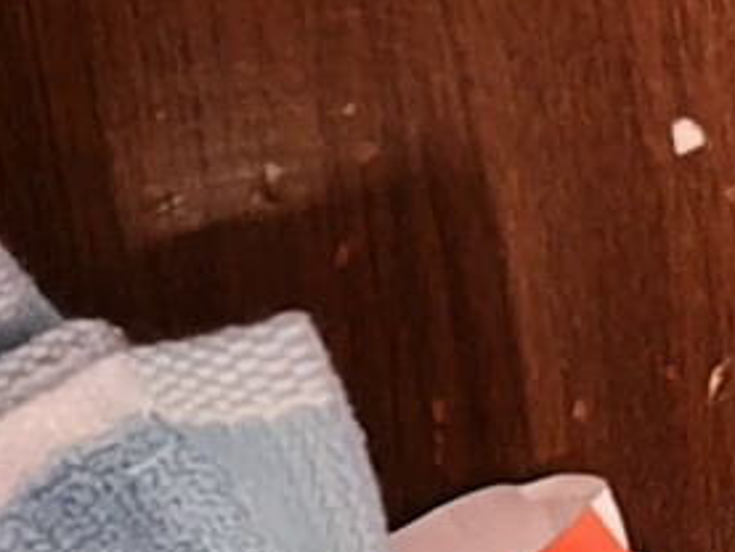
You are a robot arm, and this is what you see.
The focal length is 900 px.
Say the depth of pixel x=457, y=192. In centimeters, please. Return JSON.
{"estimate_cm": 7.8}
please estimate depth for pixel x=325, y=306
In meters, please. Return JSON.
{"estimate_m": 0.083}
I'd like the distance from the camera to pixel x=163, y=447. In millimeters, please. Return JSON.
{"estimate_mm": 70}
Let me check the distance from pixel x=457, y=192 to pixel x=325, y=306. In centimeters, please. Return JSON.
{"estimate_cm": 1.6}
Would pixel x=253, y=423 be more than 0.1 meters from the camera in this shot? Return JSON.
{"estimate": false}
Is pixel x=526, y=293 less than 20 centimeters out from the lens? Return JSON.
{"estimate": true}
